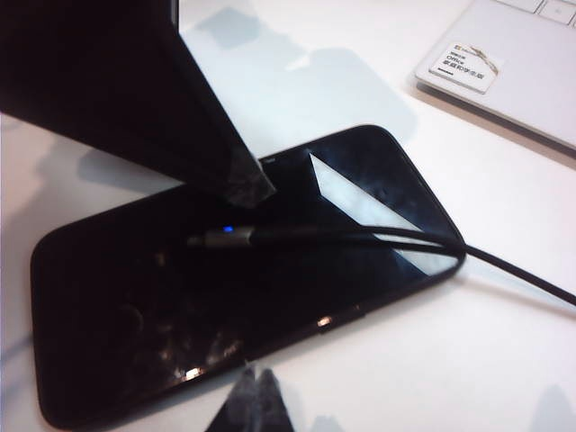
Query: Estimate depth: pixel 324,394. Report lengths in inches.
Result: 5.7 inches
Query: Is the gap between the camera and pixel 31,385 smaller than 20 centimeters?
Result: yes
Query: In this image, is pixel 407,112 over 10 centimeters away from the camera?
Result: yes
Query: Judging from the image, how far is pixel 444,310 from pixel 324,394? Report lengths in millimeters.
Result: 55 millimeters
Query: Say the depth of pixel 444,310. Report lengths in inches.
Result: 6.2 inches
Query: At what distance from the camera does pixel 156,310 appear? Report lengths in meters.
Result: 0.150 meters
